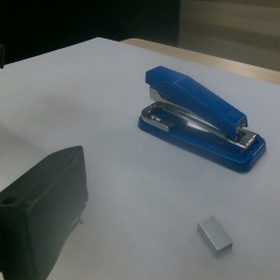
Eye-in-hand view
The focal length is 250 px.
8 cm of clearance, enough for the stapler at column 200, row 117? yes
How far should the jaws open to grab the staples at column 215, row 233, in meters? 0.015 m
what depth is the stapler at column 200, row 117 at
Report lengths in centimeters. 23.8 cm
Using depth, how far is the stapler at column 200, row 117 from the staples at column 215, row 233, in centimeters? 10.9 cm
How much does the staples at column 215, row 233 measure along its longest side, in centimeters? 2.5 cm
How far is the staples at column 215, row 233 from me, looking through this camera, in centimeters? 16.9 cm
